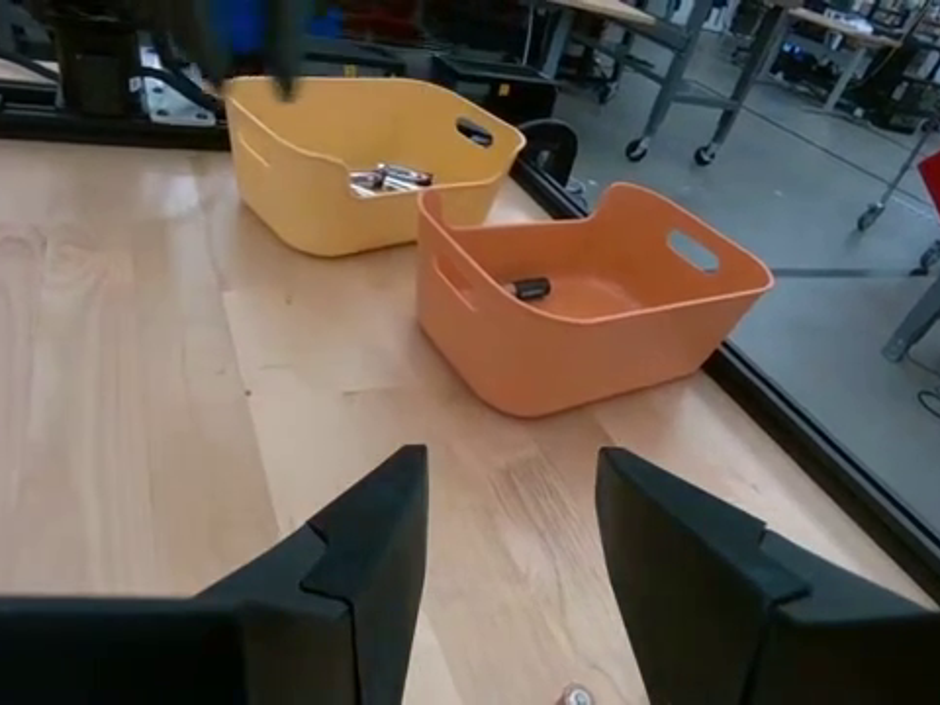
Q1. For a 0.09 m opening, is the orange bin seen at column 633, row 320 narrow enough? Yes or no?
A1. no

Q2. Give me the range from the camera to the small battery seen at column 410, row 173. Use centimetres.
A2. 56.7 cm

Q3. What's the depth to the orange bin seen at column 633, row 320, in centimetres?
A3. 31.9 cm

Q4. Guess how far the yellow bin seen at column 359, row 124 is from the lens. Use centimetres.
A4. 54.1 cm

